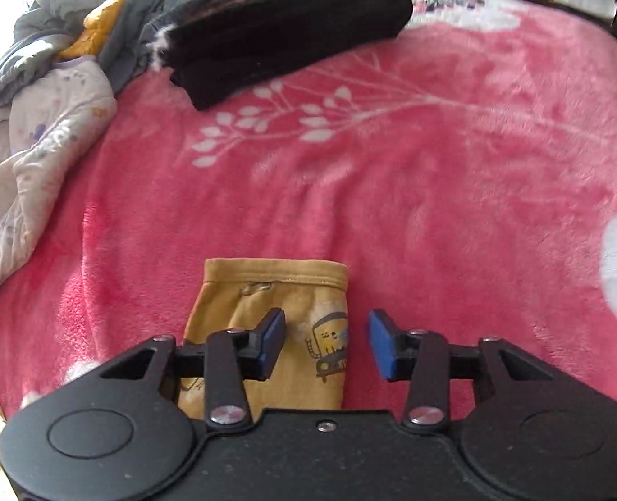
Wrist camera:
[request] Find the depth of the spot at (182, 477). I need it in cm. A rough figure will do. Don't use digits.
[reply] Four centimetres
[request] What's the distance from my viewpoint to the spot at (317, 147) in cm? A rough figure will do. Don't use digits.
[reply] Twenty-one centimetres
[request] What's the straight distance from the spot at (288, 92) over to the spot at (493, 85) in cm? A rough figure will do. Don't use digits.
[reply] Sixteen centimetres
